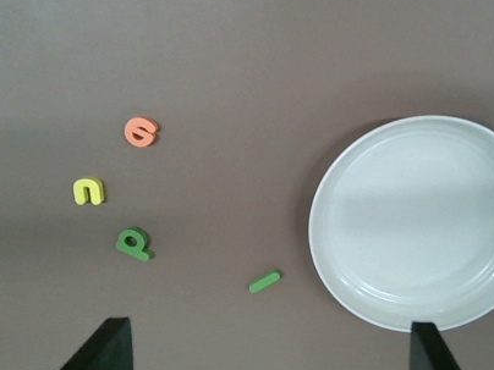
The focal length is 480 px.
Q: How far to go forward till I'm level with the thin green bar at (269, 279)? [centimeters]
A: 26.5 cm
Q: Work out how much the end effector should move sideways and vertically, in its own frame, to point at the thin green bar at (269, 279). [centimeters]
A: left: 2.0 cm, down: 8.2 cm
